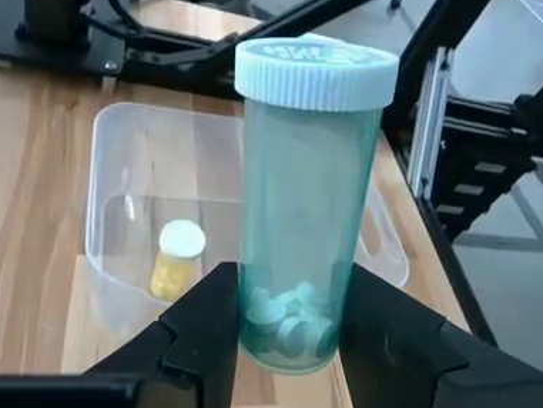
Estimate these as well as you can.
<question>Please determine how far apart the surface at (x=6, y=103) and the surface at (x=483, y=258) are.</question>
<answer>1.796 m</answer>
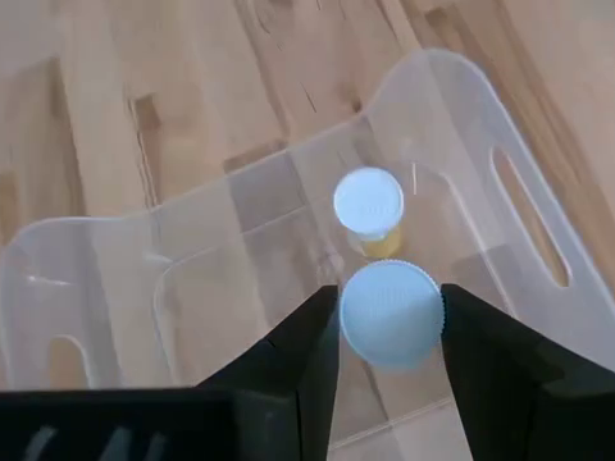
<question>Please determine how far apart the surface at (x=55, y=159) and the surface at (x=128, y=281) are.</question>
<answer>0.098 m</answer>
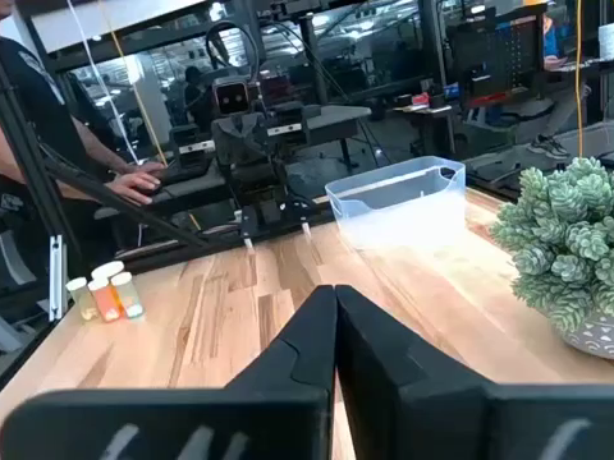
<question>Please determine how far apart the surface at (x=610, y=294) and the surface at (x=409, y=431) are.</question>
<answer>0.274 m</answer>
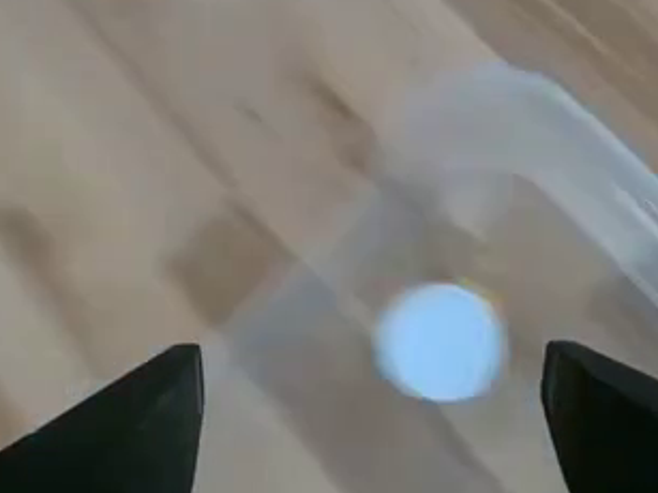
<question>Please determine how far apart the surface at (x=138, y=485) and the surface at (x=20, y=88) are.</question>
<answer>0.229 m</answer>
